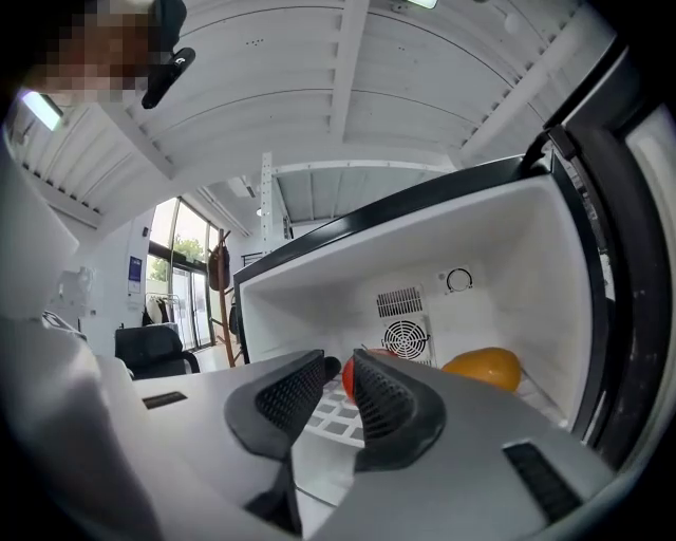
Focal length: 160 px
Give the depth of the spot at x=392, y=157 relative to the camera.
Roughly 1.529 m.
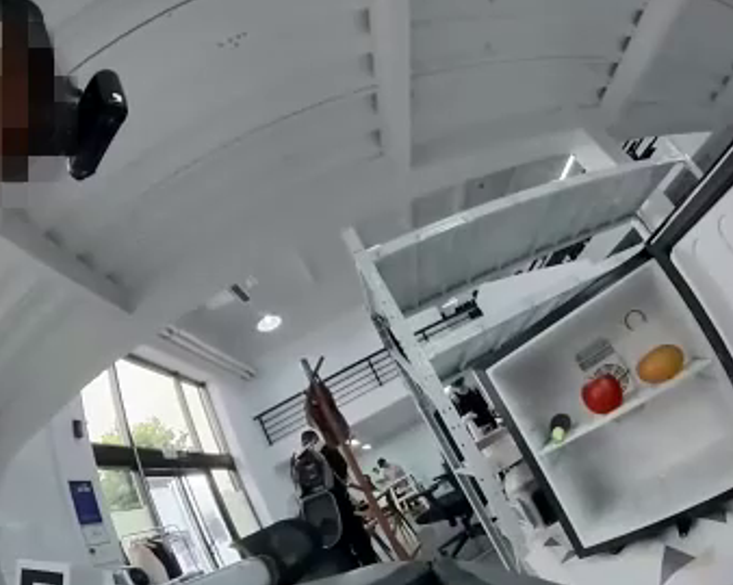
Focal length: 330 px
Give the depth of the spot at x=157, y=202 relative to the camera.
Roughly 1.755 m.
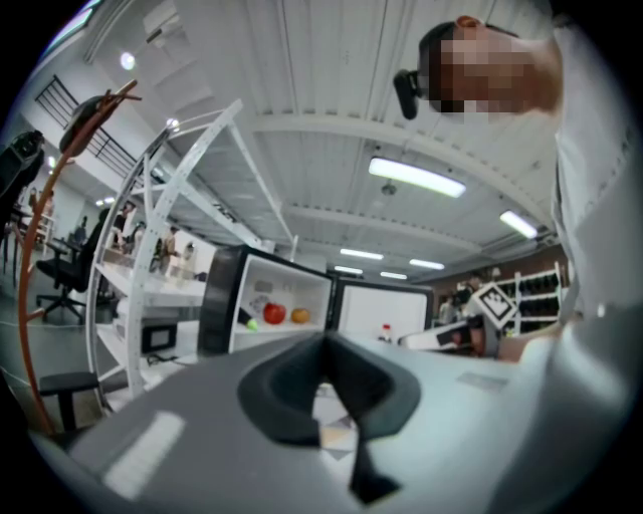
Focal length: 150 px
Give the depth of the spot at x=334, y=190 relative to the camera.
Roughly 2.447 m.
